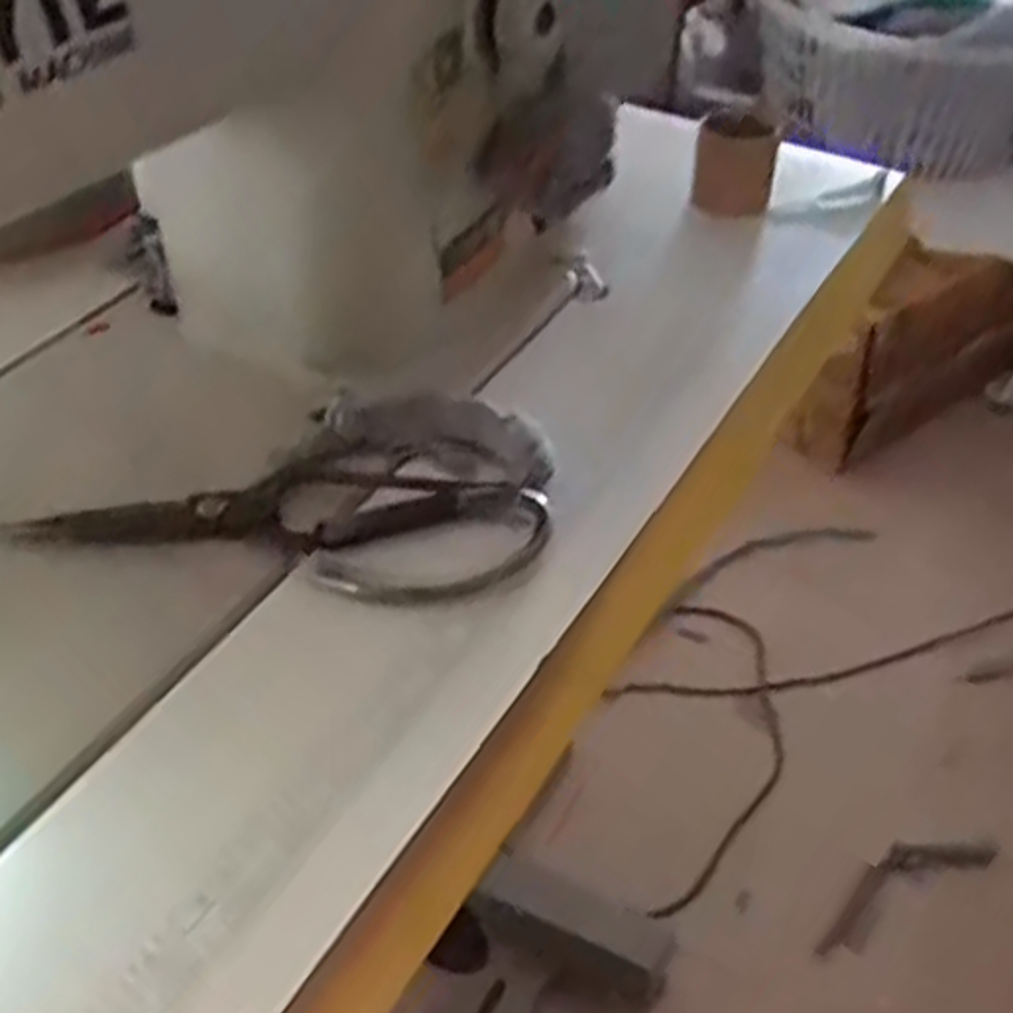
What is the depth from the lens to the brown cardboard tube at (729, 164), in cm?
64.1
